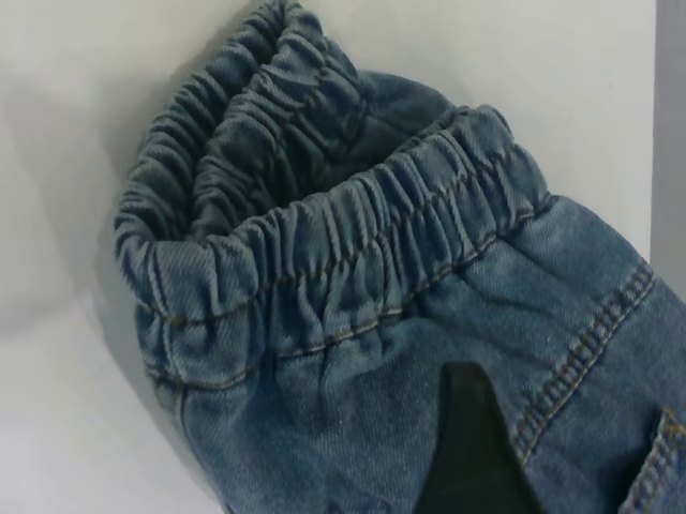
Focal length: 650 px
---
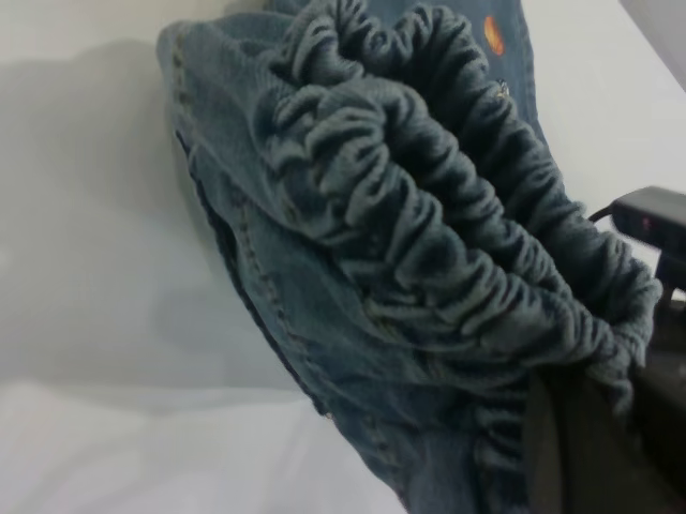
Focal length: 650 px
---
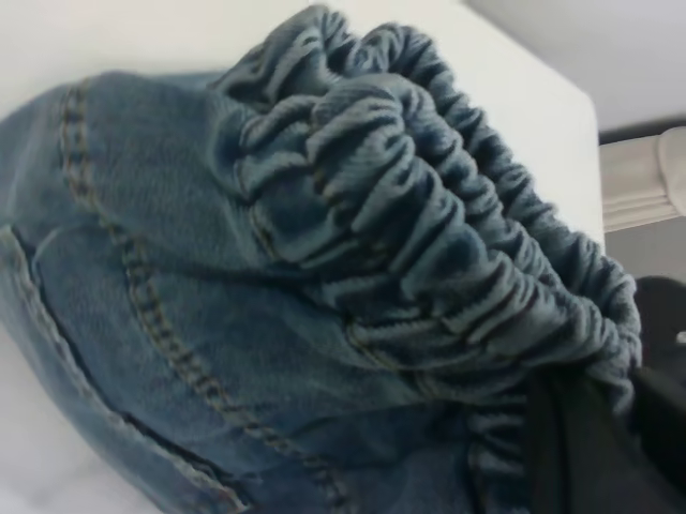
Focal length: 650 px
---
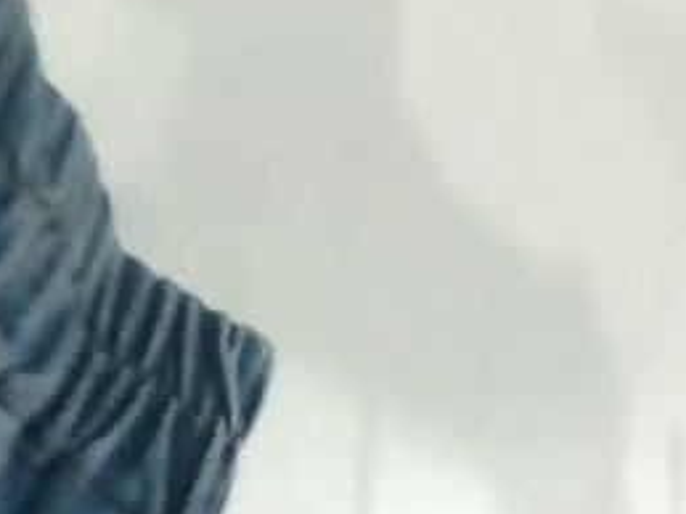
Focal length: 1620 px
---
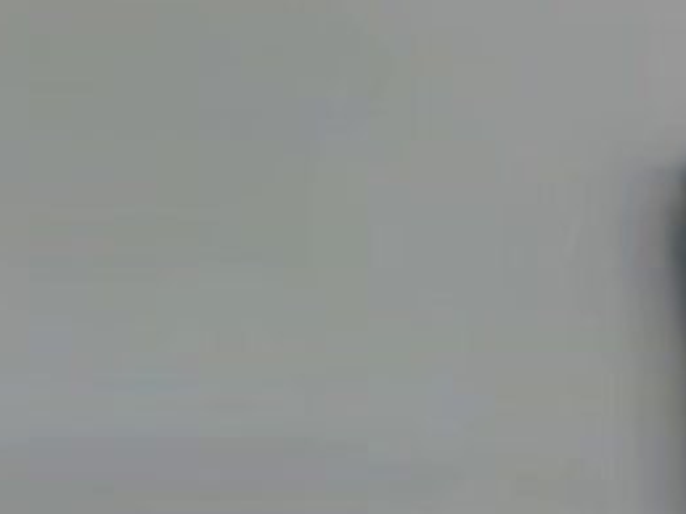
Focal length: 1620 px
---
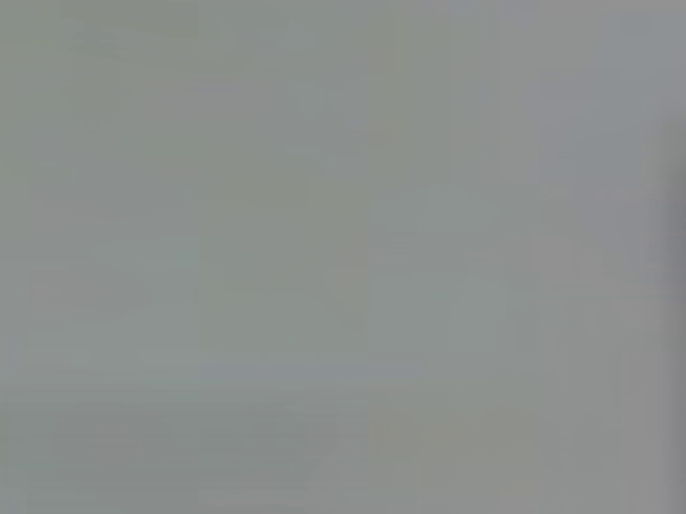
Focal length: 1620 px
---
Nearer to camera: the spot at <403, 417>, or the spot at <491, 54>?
spot at <403, 417>
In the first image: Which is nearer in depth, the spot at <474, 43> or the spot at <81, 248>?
spot at <81, 248>
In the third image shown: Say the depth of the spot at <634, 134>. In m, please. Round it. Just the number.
1.33
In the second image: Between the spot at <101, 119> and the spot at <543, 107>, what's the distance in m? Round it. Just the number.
0.39
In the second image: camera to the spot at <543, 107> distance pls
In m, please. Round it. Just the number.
0.56
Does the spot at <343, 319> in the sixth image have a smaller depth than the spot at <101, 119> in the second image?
nope
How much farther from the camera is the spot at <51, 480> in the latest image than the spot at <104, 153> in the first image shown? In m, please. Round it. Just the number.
0.29
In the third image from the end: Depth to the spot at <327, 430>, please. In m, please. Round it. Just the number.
0.41
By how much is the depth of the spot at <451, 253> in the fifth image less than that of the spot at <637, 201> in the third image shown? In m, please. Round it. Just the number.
0.68
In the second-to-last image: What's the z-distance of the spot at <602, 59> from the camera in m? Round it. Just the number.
0.65
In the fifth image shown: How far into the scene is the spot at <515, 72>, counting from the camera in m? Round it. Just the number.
0.64
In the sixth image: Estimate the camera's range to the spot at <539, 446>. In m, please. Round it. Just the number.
0.51
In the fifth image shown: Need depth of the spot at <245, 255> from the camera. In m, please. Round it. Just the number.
0.57
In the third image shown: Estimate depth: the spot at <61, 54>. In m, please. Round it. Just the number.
0.36
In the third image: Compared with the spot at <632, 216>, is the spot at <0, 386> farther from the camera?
nope
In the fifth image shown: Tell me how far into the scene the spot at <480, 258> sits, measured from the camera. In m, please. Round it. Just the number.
0.58
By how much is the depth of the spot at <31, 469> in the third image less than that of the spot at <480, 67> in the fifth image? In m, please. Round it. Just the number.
0.31
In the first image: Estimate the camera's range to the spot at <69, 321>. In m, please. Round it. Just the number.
0.19
